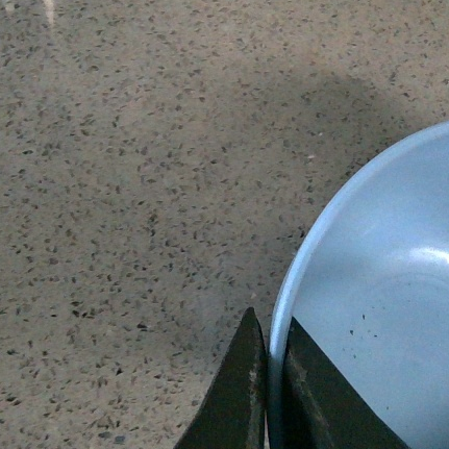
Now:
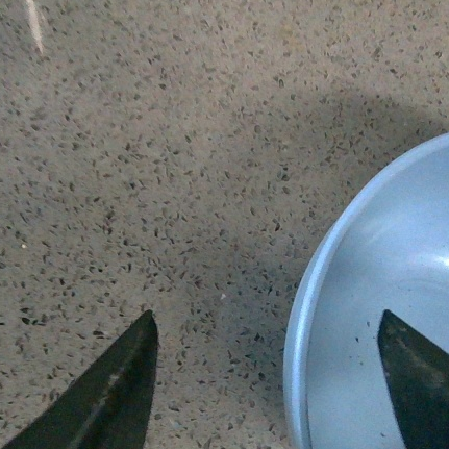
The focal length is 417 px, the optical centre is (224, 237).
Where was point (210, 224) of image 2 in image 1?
[243, 229]
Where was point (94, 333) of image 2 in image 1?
[138, 327]
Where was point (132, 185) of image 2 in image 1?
[174, 191]
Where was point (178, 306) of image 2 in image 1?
[214, 304]
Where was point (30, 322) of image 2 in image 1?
[80, 315]
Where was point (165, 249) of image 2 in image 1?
[202, 251]
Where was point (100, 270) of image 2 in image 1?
[144, 268]
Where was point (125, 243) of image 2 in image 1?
[167, 244]
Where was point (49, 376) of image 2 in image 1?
[97, 365]
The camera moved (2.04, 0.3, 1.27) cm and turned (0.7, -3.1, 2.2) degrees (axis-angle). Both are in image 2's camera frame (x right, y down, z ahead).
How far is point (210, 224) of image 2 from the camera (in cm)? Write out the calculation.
Match in image 1: (243, 229)
Lens distortion: small
Without the rotation = (243, 229) rotated by (-0.7, 3.1, -2.2) degrees = (265, 233)
Disparity in x = 265 − 210 = 55 px
Pixels from centre = 265 − 224 = 41 px
Depth = (focal length × move right − pixels from centre × move ahead) ÷ disparity = (417 × 2.04 − 41 × 1.27) ÷ 55 = (850.68 − 52.07) ÷ 55 = 798.61 ÷ 55 = 14.5 cm
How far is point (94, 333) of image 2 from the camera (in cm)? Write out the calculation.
Match in image 1: (138, 327)
Lens distortion: small
Without the rotation = (138, 327) rotated by (-0.7, 3.1, -2.2) degrees = (165, 334)
Disparity in x = 165 − 94 = 71 px
Pixels from centre = 165 − 224 = -59 px
Depth = (focal length × move right − pixels from centre × move ahead) ÷ disparity = (417 × 2.04 − (-59) × 1.27) ÷ 71 = (850.68 − (-74.93)) ÷ 71 = 925.61 ÷ 71 = 13.0 cm
